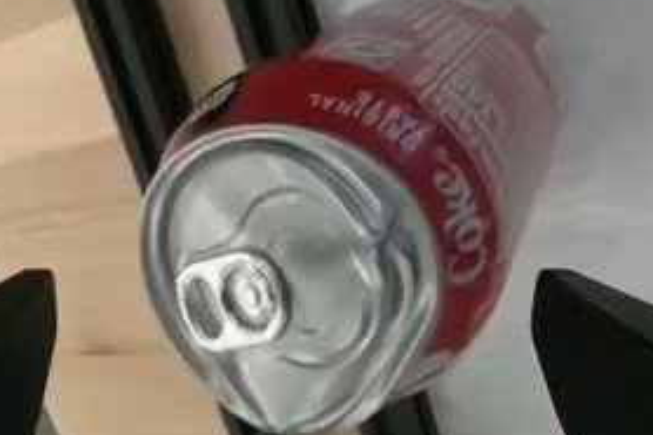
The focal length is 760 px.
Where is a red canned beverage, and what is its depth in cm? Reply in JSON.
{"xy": [339, 198], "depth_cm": 11.0}
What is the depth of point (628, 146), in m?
0.208
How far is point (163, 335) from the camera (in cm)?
30.3
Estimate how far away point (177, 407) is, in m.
0.313
